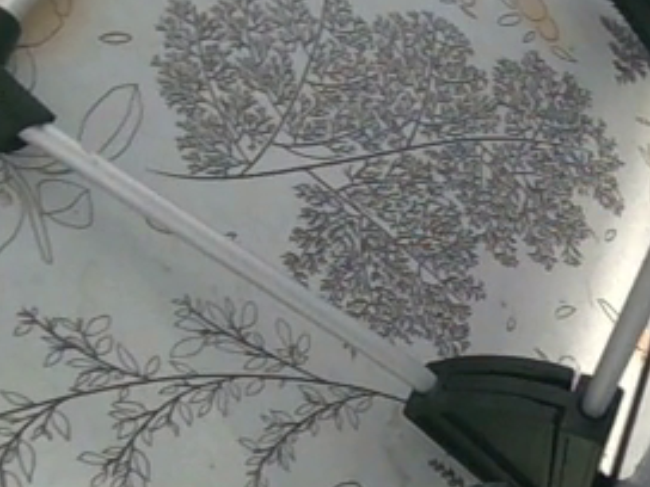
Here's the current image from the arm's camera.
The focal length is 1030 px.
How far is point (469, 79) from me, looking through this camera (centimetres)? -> 26.4 centimetres.
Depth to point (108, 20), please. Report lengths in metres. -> 0.216 metres.
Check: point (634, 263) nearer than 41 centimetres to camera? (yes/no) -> Yes.
